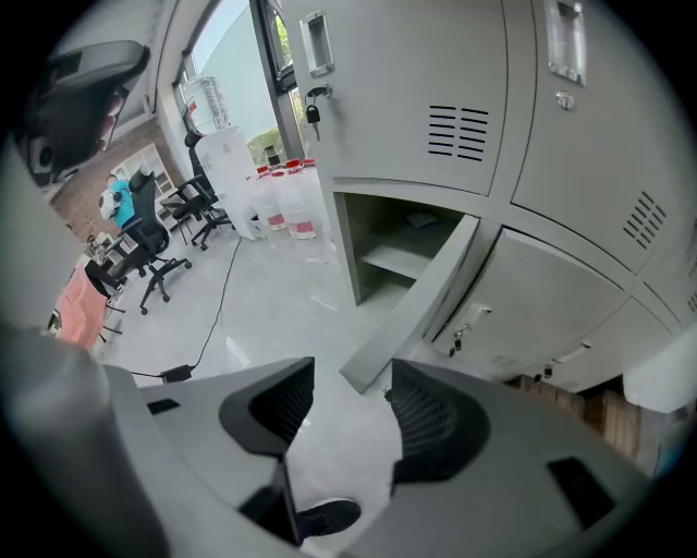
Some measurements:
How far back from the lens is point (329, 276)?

~79.4 centimetres

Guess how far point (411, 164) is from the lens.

~18.6 centimetres

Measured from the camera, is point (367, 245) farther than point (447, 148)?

yes

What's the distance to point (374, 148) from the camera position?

~19.5 centimetres

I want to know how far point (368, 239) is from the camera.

~53.0 centimetres

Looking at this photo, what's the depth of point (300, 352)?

~57.2 centimetres

